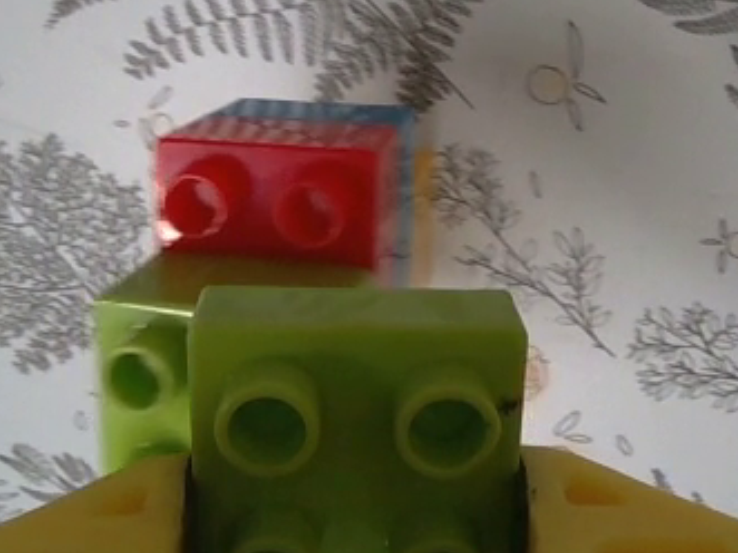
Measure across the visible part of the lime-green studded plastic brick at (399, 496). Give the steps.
Physical size ≈ 3.0 cm
Edges: (197, 496), (513, 496)
Size in the image = 513 - 197 = 316 px
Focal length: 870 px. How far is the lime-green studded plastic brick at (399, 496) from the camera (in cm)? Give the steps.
Distance = focal length * physical size / size in the image = 870 * 3.0 / 316 = 8.3 cm
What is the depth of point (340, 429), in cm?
8.2
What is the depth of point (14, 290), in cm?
22.1
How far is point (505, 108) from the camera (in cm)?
18.5
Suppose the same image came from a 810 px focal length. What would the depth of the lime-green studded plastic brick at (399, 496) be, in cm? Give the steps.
Distance = focal length * physical size / size in the image = 810 * 3.0 / 316 = 7.7 cm
